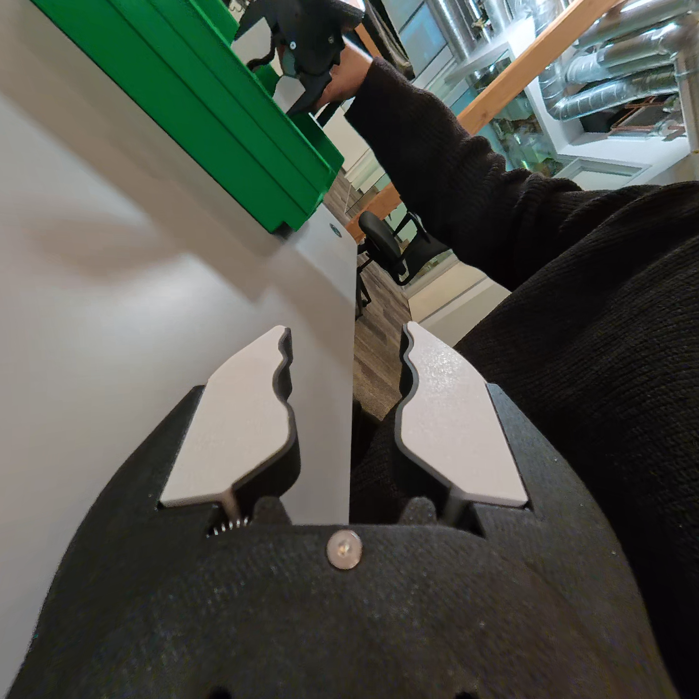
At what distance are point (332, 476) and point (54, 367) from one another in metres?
0.163

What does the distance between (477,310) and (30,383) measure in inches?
128.54

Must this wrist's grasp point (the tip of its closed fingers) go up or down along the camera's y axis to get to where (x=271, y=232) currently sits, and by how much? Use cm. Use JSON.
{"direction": "up", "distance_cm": 12.9}

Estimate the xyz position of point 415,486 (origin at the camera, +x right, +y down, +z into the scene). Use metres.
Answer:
(0.016, 0.033, 0.071)

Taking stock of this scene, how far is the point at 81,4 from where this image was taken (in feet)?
0.802

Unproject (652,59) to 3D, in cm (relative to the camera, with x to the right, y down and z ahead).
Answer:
(211.0, -201.7, 204.0)

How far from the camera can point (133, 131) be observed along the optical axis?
0.256 m

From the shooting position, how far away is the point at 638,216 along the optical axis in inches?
10.98

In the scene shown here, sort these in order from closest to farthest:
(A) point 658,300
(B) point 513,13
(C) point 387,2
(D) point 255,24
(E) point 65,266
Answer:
(E) point 65,266, (A) point 658,300, (D) point 255,24, (B) point 513,13, (C) point 387,2

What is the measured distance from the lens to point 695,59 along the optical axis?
1.725 metres

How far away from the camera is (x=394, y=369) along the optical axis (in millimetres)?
2363

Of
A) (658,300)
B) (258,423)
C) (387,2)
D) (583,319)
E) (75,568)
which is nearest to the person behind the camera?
(75,568)

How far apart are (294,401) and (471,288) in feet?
10.760

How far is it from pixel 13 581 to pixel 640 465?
0.306 metres

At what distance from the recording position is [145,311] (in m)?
0.169

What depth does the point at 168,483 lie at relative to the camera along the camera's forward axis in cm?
6.4

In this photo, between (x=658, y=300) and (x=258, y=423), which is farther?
(x=658, y=300)

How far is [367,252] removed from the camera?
220.0cm

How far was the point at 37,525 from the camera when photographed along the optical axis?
0.316 ft

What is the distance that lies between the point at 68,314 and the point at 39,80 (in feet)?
0.670

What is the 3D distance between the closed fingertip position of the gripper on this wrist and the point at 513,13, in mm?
5196

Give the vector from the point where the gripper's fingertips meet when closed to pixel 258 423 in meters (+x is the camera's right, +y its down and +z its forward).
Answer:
(-0.023, 0.030, -0.066)

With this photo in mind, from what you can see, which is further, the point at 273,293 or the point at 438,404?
the point at 273,293

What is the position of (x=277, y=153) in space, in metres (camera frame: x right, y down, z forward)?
(-0.073, -0.197, 0.295)

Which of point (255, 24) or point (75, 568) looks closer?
point (75, 568)

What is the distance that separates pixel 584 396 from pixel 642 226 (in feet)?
0.578

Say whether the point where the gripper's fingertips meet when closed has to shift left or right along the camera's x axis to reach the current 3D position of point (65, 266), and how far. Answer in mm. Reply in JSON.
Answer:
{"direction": "left", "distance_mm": 143}
